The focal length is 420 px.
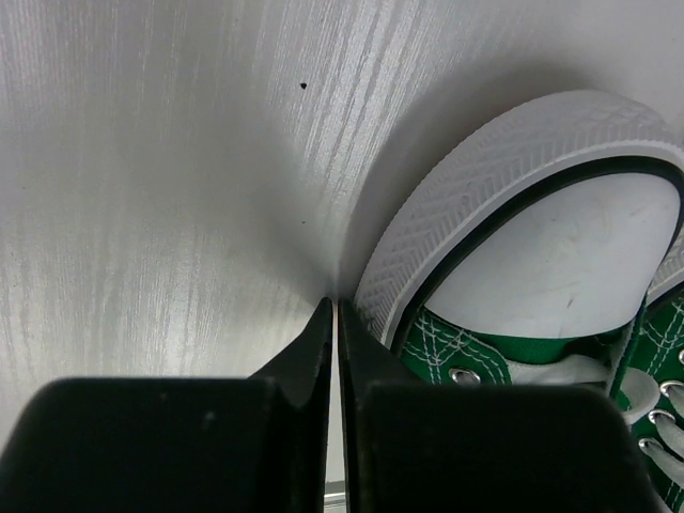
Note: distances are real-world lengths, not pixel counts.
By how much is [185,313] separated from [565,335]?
0.380ft

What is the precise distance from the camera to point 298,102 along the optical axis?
10.1 cm

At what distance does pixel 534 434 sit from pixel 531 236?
0.08m

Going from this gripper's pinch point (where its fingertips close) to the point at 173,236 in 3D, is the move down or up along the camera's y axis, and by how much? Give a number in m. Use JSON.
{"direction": "up", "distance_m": 0.024}

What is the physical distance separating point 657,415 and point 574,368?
0.07 meters

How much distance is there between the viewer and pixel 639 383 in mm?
152

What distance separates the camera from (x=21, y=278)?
0.368 feet

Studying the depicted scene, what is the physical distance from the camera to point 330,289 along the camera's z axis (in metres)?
0.14

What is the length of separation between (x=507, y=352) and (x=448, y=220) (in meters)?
0.05

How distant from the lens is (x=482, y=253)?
0.350ft

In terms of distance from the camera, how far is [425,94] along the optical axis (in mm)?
108

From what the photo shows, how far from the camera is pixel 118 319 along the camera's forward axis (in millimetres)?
129

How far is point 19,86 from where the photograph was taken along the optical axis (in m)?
0.08

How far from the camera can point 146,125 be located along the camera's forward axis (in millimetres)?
95

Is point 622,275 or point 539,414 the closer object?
point 539,414

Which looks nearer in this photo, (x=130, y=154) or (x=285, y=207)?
(x=130, y=154)

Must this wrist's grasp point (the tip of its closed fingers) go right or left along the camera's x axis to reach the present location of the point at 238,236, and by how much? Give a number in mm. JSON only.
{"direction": "left", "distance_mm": 27}

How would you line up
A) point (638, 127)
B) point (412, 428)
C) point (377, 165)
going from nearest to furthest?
point (412, 428) → point (638, 127) → point (377, 165)

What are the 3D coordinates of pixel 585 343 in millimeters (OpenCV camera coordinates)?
(75, 26, 128)

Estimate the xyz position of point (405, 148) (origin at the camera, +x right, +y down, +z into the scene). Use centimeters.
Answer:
(1.7, -3.1, 11.6)

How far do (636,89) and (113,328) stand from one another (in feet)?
0.57

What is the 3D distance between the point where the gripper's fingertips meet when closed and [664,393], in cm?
13.1

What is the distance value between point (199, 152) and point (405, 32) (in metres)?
0.06

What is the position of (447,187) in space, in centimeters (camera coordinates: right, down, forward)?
(2.7, -1.8, 10.9)

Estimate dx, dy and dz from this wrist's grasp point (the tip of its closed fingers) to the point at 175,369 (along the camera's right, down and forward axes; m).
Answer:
(-0.057, 0.022, 0.001)

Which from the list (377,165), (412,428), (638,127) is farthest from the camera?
(377,165)

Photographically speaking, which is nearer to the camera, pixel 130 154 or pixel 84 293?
pixel 130 154
